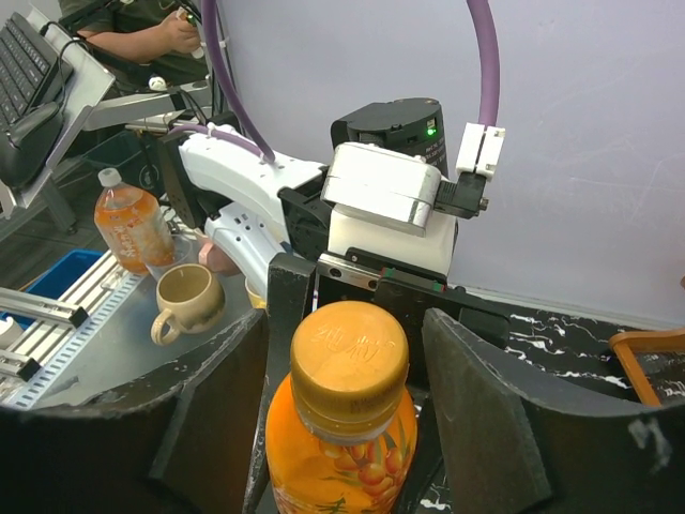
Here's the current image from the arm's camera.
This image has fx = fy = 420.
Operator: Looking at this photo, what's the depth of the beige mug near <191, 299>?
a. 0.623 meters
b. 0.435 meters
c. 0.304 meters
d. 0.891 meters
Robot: a.
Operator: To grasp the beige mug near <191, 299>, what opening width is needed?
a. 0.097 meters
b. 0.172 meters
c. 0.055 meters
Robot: a.
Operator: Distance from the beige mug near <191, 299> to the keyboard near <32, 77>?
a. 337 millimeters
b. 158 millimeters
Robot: a.
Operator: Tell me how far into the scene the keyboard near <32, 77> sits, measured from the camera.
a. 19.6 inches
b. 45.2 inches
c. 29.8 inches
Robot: a.
